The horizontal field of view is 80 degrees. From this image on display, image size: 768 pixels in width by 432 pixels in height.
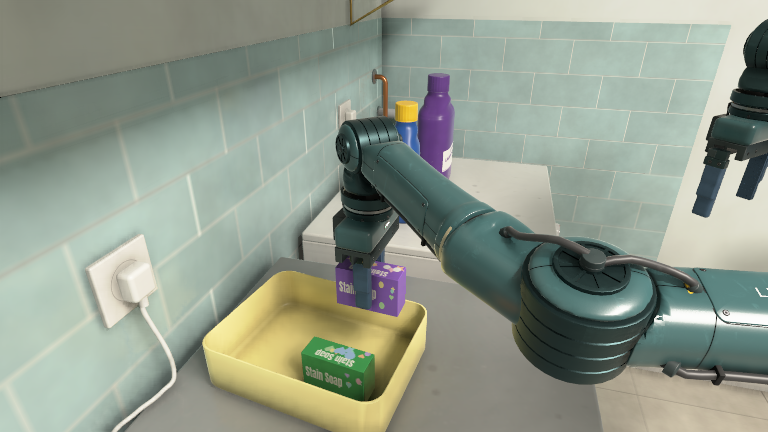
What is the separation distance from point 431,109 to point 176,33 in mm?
687

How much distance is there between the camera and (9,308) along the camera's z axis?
16.76 inches

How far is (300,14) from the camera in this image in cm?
93.1

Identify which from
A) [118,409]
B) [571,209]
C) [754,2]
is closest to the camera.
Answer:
[118,409]

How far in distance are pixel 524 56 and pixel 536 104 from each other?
15.7 centimetres

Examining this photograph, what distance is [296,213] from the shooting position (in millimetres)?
1023

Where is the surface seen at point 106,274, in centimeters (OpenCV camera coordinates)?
(-31.5, 6.6, 51.9)

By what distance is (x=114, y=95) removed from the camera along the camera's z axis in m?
0.511

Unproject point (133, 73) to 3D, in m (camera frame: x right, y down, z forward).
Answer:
(-0.292, -0.166, 0.533)

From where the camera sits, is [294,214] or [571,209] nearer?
[294,214]

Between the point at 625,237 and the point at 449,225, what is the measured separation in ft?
4.748

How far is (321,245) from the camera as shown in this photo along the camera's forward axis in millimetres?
1014

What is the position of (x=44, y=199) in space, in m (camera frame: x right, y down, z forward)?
(-0.331, -0.016, 0.446)

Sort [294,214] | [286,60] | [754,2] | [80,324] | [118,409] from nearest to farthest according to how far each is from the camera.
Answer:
1. [80,324]
2. [118,409]
3. [286,60]
4. [294,214]
5. [754,2]

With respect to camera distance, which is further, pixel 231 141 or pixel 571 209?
pixel 571 209

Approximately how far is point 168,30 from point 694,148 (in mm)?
1492

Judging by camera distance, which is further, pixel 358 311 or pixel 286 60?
pixel 286 60

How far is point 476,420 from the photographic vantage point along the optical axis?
57.5 centimetres

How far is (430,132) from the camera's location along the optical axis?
1166 mm

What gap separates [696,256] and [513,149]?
0.722 meters

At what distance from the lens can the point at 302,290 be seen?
758 mm

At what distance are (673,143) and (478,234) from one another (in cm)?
136.9

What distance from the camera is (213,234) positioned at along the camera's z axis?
2.381ft
